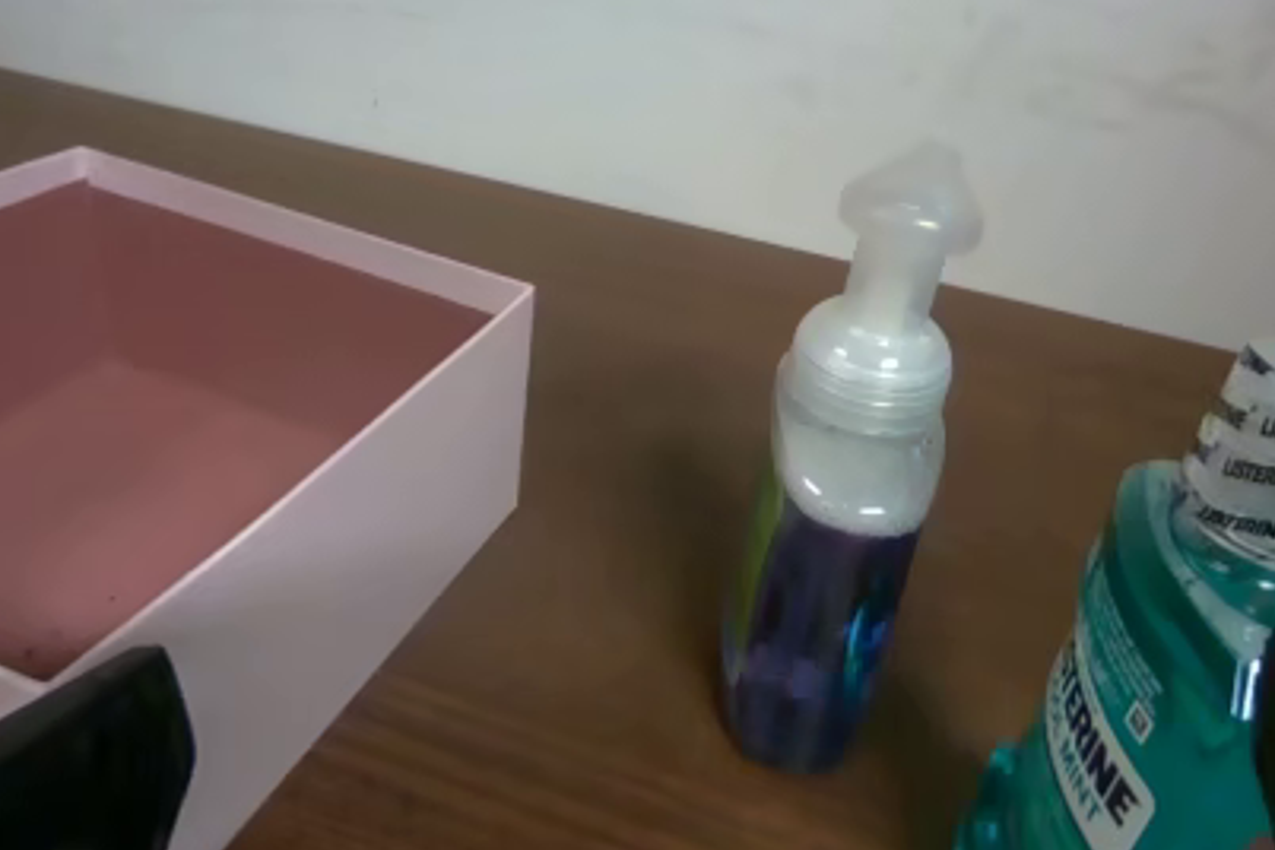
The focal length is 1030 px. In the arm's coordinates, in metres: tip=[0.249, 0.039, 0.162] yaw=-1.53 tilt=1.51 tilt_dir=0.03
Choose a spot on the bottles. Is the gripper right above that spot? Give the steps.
Bottles: pixel (851, 521)
Where the gripper would land: below the picture
Offset right in the picture ≈ 0.051 m
Offset up in the picture ≈ 0.133 m
Picture right, in the arm's axes = (cos(yaw), sin(yaw)) = (cos(-1.53), sin(-1.53)) = (0.041, -0.999)
Picture up, in the arm's axes = (-sin(yaw), cos(yaw)) = (0.999, 0.041)
Move = offset right × picture right + offset up × picture up = 0.051 × (0.041, -0.999) + 0.133 × (0.999, 0.041) = (0.135, -0.045) m
Target = tip + move = (0.249, 0.039) + (0.135, -0.045) = (0.384, -0.006) m
Distance to move = √(0.135² + (-0.045)²) = 0.142 m
Lined up (within 0.02 m)? 0.142 ≥ 0.02, so no
